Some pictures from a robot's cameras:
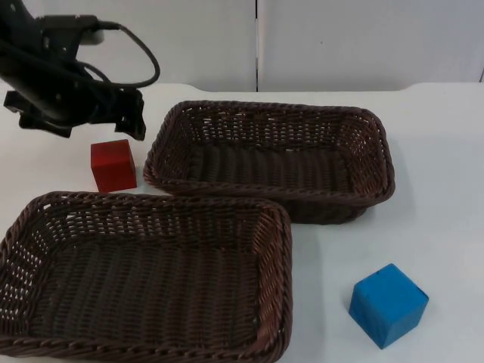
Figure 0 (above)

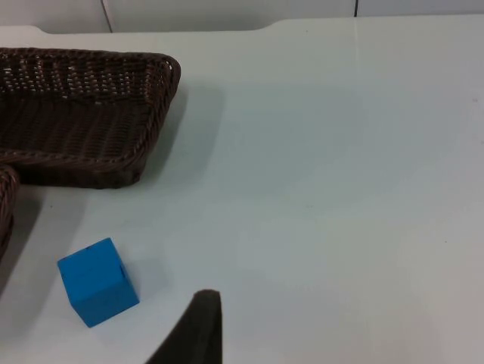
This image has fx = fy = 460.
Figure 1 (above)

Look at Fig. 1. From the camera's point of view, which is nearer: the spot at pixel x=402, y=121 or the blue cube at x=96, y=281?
The blue cube at x=96, y=281
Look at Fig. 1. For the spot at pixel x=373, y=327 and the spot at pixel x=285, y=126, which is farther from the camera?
The spot at pixel x=285, y=126
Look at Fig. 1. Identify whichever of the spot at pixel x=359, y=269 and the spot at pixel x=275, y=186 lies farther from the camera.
The spot at pixel x=275, y=186
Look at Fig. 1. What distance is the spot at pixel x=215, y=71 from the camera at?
65.0 centimetres
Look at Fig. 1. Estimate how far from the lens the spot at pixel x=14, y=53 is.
59.5 centimetres
